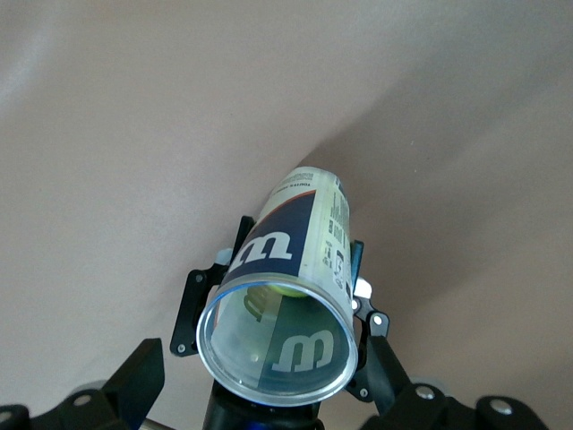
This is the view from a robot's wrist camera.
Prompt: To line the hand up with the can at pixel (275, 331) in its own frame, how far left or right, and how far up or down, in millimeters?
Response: 2 right and 31 down

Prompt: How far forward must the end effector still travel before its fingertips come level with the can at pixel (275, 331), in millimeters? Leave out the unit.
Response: 77

